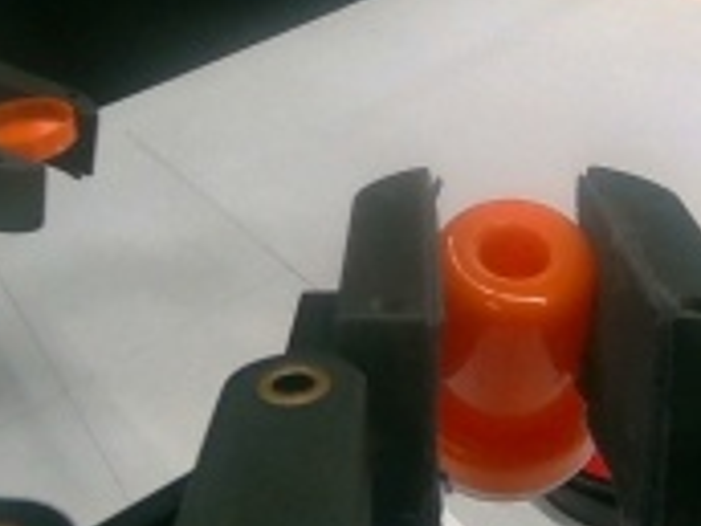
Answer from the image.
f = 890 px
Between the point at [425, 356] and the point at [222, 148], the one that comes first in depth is the point at [425, 356].
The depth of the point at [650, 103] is 38.8 cm.
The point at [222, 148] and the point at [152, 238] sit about 7.6 cm from each other.
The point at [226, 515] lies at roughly 5.7 cm from the camera.
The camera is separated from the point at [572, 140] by 37.8 cm.
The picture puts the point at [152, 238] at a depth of 39.1 cm.
